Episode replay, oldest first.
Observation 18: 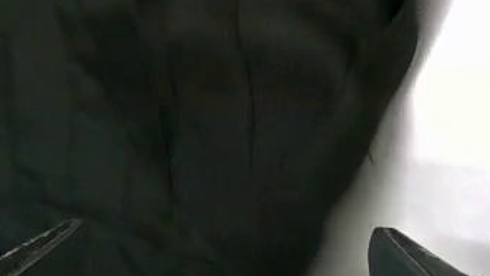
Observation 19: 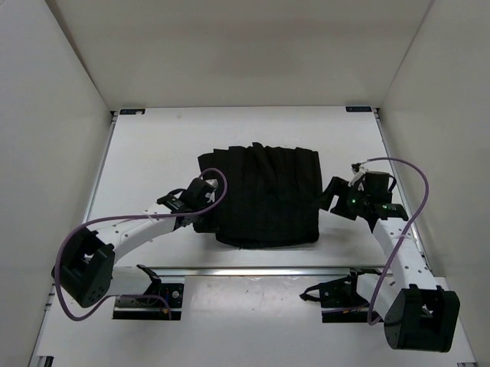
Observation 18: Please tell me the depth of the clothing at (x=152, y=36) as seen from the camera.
256 mm
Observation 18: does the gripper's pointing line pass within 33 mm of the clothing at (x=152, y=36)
no
